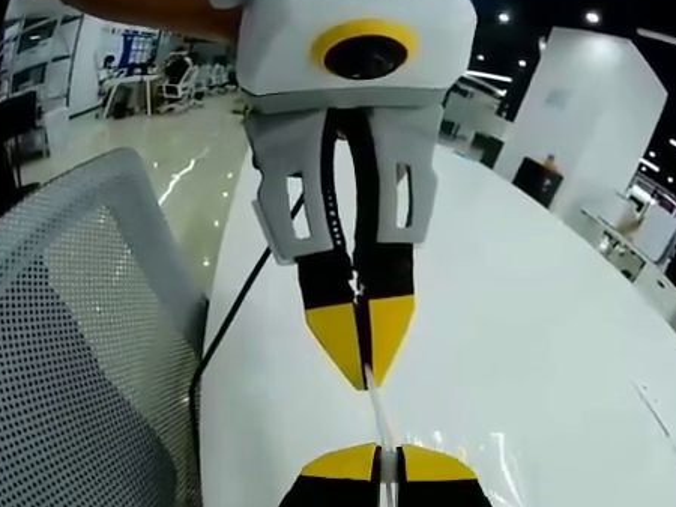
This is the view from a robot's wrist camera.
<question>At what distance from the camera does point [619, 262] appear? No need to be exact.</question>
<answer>2529mm</answer>
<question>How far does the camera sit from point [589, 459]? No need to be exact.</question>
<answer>194mm</answer>
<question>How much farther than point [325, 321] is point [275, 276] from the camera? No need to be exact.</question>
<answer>212mm</answer>
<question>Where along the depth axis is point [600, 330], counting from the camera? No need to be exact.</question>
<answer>425mm</answer>
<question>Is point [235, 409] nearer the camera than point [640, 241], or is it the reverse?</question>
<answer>point [235, 409]</answer>
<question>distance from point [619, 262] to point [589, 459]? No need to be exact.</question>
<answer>3732mm</answer>
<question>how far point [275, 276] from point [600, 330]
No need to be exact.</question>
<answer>569mm</answer>
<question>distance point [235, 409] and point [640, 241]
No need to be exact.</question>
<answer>2414mm</answer>
